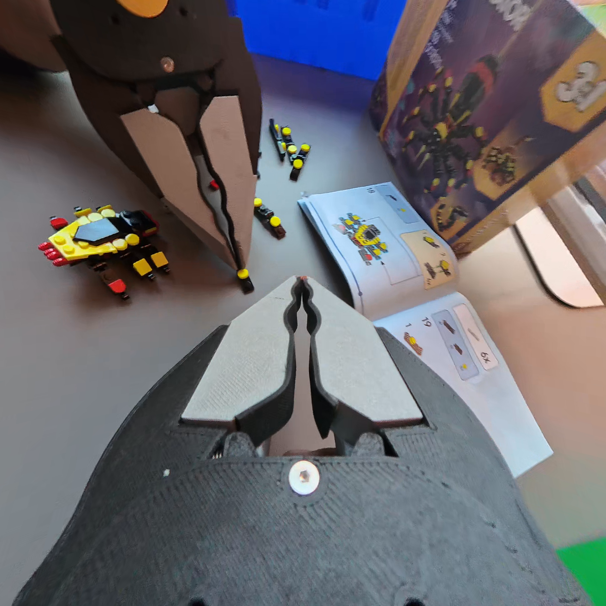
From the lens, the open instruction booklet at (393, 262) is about 7.9 in away.
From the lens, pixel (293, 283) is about 4.9 in away.
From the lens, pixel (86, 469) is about 5.6 in away.
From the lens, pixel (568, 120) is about 5.1 in away.
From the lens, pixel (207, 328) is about 7.1 in away.
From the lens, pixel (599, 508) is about 7.0 in away.
